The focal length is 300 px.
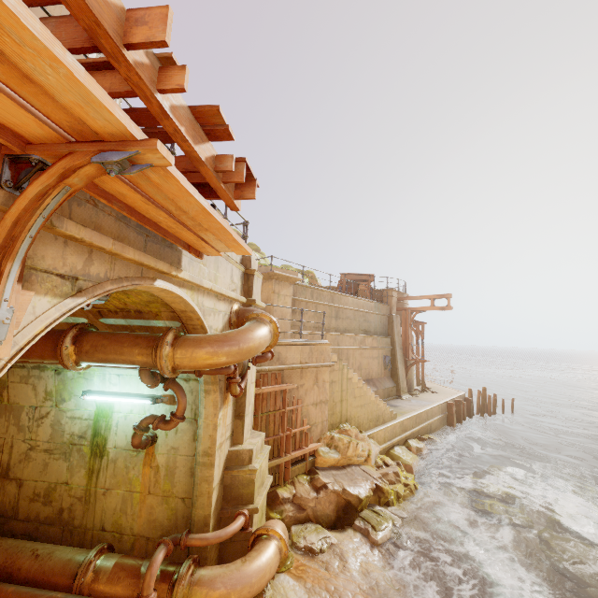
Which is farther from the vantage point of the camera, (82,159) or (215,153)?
(215,153)

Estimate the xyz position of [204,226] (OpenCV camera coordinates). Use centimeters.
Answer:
(-93, -71, 293)

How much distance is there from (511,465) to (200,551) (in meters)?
16.6

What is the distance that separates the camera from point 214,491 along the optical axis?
5195 mm

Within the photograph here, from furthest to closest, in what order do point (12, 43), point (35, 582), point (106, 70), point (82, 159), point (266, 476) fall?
point (266, 476) > point (35, 582) > point (106, 70) > point (82, 159) > point (12, 43)

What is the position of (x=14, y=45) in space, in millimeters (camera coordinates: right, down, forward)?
(-1057, -943, 1111)

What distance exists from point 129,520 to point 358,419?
7.98m

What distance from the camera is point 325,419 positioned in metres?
9.66

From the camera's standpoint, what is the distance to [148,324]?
474cm

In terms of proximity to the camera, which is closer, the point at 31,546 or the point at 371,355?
the point at 31,546

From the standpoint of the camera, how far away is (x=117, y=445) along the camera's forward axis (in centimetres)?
537

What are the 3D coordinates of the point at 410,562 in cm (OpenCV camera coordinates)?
(268, 632, 716)

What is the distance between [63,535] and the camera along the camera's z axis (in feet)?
17.3

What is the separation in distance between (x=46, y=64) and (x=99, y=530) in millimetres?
6848

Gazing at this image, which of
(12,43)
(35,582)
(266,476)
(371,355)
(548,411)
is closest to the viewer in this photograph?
(12,43)

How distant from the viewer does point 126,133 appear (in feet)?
5.19

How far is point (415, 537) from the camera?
8.02 meters

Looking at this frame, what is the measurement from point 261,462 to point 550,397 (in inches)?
1741

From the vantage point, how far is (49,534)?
17.4 ft

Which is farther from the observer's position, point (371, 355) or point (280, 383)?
point (371, 355)

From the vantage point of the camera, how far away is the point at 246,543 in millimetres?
5605

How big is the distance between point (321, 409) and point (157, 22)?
373 inches

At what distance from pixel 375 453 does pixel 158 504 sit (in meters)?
8.09
